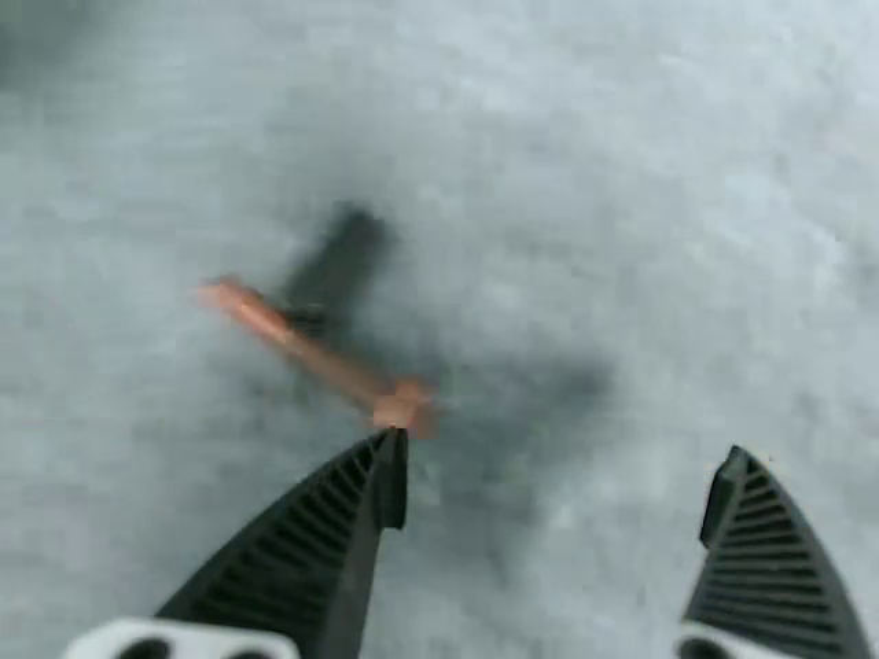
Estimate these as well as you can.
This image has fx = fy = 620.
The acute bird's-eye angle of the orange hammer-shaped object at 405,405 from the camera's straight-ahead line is 55 degrees.
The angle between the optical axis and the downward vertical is 24 degrees.
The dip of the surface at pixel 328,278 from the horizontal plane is 5 degrees.
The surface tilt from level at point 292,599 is 51 degrees.
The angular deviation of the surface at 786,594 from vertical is 41 degrees.
